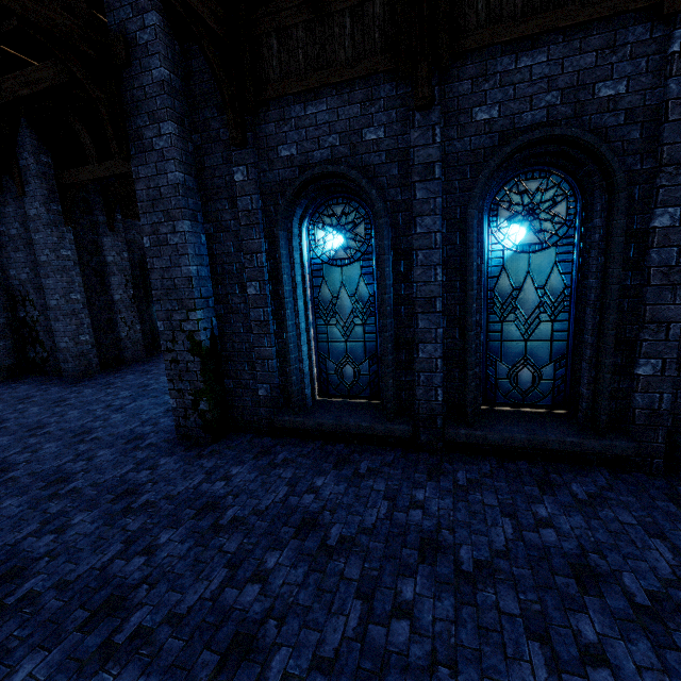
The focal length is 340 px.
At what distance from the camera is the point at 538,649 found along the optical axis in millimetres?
2766

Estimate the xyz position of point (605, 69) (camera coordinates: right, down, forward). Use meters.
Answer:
(3.28, -3.35, 4.21)

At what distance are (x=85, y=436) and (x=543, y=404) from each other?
904 centimetres

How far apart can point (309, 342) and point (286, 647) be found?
14.5 feet

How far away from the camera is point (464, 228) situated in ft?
16.5

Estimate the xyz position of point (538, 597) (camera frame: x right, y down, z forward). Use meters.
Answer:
(1.86, 2.41, 3.20)

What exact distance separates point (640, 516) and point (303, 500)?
4187 mm

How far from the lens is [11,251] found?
12.3 meters

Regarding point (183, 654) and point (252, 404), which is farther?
point (252, 404)

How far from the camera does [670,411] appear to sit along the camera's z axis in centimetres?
472

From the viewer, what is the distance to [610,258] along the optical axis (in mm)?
4406

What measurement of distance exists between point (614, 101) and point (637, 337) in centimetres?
304

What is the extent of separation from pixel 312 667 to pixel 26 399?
1188 centimetres

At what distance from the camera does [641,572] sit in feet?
11.1

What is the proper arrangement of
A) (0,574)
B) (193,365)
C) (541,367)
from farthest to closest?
1. (193,365)
2. (541,367)
3. (0,574)

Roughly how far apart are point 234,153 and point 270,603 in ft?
20.8

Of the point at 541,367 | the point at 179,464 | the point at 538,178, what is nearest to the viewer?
the point at 538,178

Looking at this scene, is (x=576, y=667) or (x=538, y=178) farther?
(x=538, y=178)

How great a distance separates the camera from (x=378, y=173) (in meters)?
5.23

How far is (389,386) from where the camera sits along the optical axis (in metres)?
5.57

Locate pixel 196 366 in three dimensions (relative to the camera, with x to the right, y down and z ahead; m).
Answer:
(-2.71, 0.49, 6.40)

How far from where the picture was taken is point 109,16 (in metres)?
5.50

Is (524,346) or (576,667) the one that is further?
(524,346)
